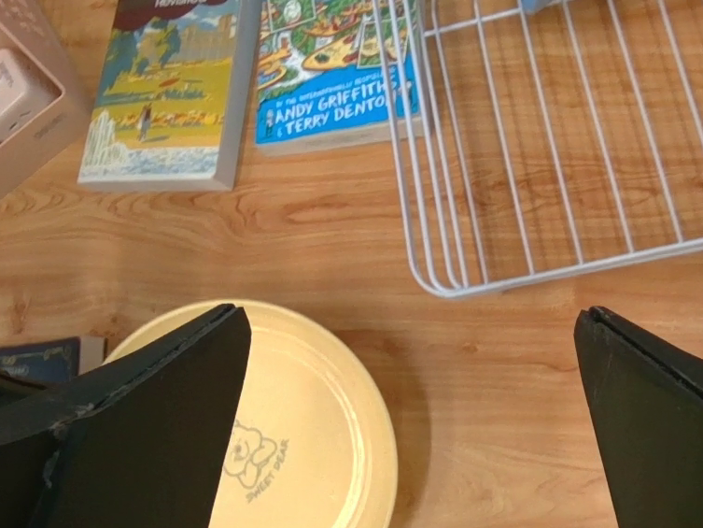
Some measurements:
In the actual world, the dish rack @ (690, 100) is how far from the surface at (386, 17)? Roughly is fine.
Answer: 22cm
Camera-to-dish rack @ (690, 100) range? Roughly is fine.
Answer: 38cm
Depth estimate for the surface at (566, 428), please. Roughly is fine.
Answer: 36cm
